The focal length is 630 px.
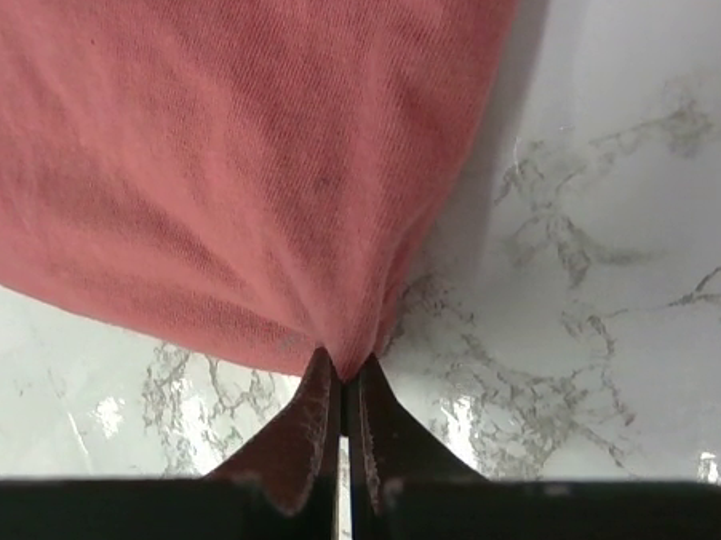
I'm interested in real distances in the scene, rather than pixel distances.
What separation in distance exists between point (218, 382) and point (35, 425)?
12.8 centimetres

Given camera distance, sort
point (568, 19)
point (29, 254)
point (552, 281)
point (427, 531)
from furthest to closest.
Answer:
point (29, 254) → point (552, 281) → point (568, 19) → point (427, 531)

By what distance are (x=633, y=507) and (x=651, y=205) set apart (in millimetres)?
87

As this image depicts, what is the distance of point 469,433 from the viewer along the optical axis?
151 mm

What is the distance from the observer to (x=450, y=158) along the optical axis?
11.3 centimetres

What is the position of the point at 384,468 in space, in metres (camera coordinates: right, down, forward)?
(0.003, 0.025, 0.079)

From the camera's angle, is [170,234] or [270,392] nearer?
[170,234]

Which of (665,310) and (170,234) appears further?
(170,234)

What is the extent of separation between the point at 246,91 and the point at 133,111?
3.1 cm

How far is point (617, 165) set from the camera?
108 millimetres

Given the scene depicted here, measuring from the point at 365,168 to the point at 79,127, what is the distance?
7.6 cm

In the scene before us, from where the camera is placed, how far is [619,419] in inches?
5.09

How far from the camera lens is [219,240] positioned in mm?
135

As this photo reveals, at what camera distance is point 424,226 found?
125 millimetres

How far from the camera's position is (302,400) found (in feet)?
0.359

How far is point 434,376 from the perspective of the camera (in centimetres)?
14.8

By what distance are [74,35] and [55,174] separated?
0.037 meters

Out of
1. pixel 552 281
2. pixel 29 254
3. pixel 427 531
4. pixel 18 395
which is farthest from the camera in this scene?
pixel 18 395

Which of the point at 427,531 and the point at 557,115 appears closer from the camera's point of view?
the point at 427,531

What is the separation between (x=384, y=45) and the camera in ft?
0.344

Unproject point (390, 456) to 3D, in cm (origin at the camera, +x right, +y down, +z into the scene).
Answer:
(0.4, 2.5, 8.4)

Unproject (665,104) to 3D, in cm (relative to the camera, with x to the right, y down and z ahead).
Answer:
(4.9, -2.7, 10.0)

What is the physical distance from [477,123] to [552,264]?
31 millimetres
